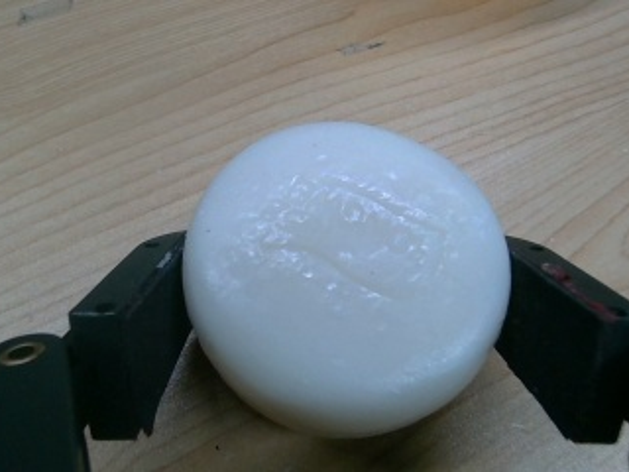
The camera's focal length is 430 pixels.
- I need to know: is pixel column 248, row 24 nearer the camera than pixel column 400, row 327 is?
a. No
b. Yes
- a. No
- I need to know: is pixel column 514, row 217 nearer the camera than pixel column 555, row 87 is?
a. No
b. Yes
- b. Yes
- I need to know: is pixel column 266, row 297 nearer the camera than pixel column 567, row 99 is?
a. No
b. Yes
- b. Yes
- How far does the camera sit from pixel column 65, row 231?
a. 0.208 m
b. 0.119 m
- b. 0.119 m
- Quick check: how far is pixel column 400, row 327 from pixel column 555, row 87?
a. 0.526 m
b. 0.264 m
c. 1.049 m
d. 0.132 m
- d. 0.132 m
